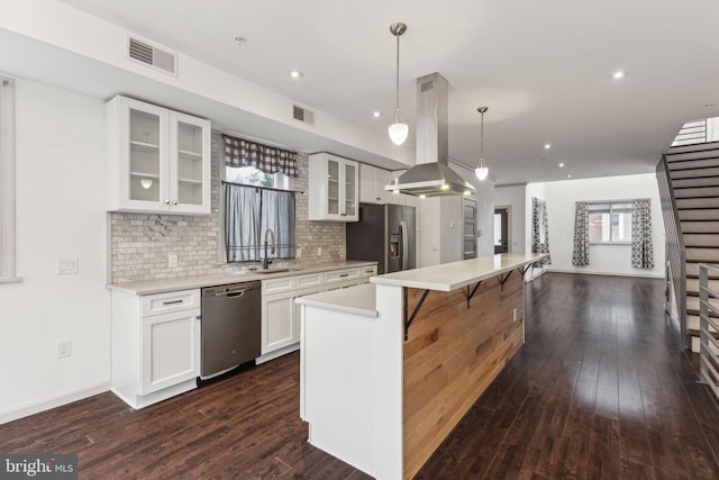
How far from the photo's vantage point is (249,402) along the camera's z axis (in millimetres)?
2637

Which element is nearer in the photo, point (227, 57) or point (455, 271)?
point (455, 271)

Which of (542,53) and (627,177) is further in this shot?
(627,177)

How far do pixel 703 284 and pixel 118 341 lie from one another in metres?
5.16

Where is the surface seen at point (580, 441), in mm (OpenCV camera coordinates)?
(1402, 1277, 2146)

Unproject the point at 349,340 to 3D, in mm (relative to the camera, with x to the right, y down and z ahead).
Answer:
(-55, 572, 1935)

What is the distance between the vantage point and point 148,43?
7.78 ft

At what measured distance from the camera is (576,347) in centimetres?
386

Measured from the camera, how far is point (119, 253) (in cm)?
289

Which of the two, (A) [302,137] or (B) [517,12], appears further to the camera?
(A) [302,137]

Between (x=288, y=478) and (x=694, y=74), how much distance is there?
14.4 feet

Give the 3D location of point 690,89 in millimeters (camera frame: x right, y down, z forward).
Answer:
(3115, -1417, 3182)

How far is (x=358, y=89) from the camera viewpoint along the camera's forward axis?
10.4 feet

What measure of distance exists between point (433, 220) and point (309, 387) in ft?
13.3

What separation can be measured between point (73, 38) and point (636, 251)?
12.2 metres

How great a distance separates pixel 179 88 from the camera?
255cm

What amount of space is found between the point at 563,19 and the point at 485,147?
10.7 ft

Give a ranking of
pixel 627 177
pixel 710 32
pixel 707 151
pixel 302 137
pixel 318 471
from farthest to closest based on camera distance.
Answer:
1. pixel 627 177
2. pixel 707 151
3. pixel 302 137
4. pixel 710 32
5. pixel 318 471

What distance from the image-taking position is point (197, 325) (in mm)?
2814

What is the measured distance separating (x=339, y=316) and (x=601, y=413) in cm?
212

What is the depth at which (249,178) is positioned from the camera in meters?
3.89

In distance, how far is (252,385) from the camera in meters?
2.95

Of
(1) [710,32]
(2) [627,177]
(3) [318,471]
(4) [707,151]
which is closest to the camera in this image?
(3) [318,471]
